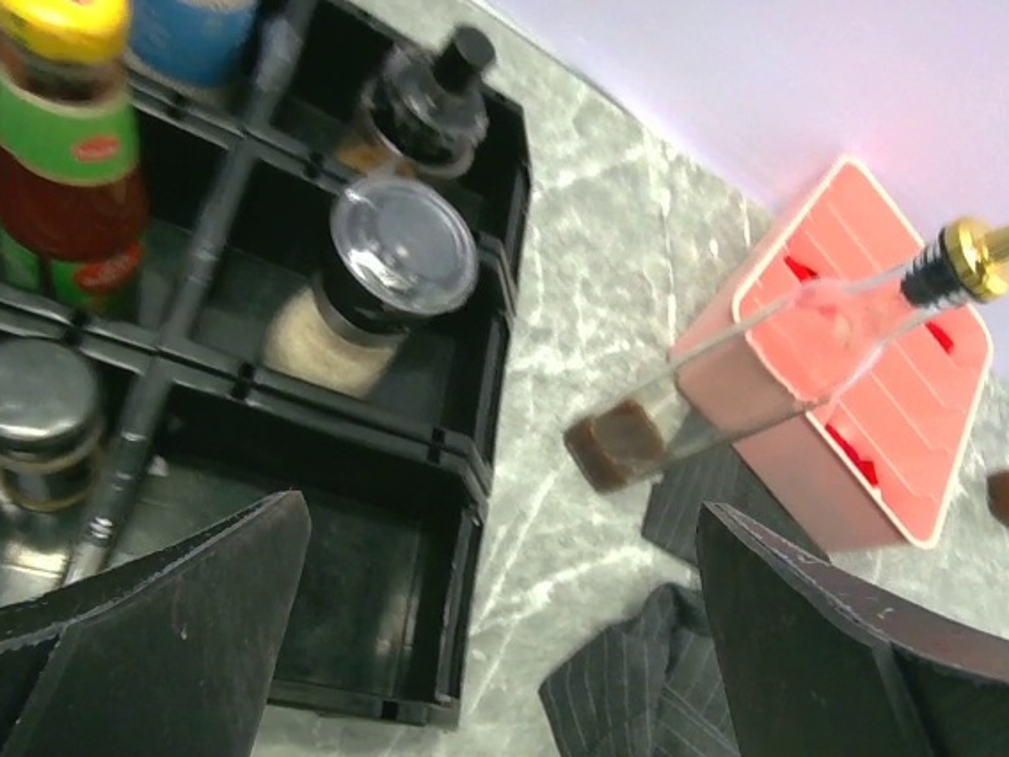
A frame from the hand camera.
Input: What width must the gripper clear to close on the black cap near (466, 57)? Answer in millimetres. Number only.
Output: 20
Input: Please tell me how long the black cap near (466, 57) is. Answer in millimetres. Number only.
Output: 31
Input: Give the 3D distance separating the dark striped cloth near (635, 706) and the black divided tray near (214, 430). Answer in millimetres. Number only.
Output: 251
